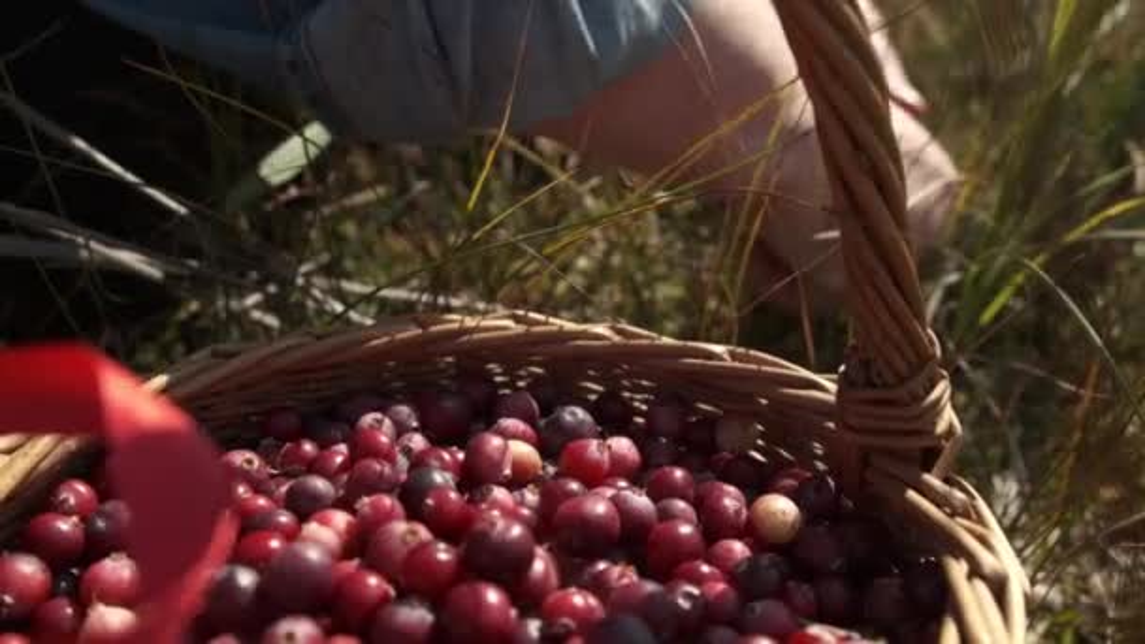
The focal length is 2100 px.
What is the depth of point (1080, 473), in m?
0.480
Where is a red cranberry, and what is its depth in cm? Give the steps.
Position in the image: (298, 579)
Opposite edges: (268, 601), (330, 556)
Span in pixels = sqrt((330 - 268)^2 + (601 - 556)^2) = 77 px
True span ≈ 1.4 cm
Depth = focal length * true span / span in pixels = 2100 * 1.4 / 77 = 38.2 cm
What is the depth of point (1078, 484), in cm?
48.0
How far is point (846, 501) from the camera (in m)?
0.431
